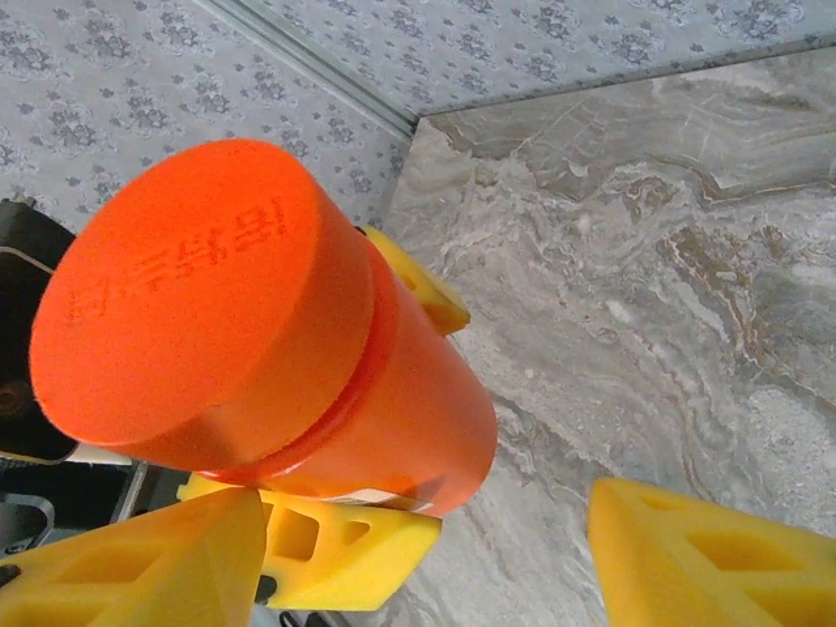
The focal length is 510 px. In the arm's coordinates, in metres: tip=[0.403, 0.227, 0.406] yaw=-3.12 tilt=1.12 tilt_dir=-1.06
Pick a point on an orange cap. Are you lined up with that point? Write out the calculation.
Orange cap: pixel (204, 319)
Going straight down, the gripper lands at: (425, 507)
Gap right in the picture ≈ 0.007 m (measured in the arm's xy plane; from this camera angle, the point appears left of the landing spot)
Gap up in the picture ≈ 0.019 m
Picture right, in the arm's axes = (cos(yaw), sin(yaw)) = (cos(-3.12), sin(-3.12)) = (-1.000, -0.022)
Picture up, in the arm's axes = (-sin(yaw), cos(yaw)) = (0.022, -1.000)
Move = gap right * picture right + gap up * picture up = 0.007 * (-1.000, -0.022) + 0.019 * (0.022, -1.000) = (-0.007, -0.019) m
Target = tip + move = (0.403, 0.227) + (-0.007, -0.019) = (0.396, 0.208) m
Length of the move = sqrt((-0.007)^2 + (-0.019)^2) = 0.02025 m
Lined up (within 0.02 m)? 0.02025 >= 0.02, so no
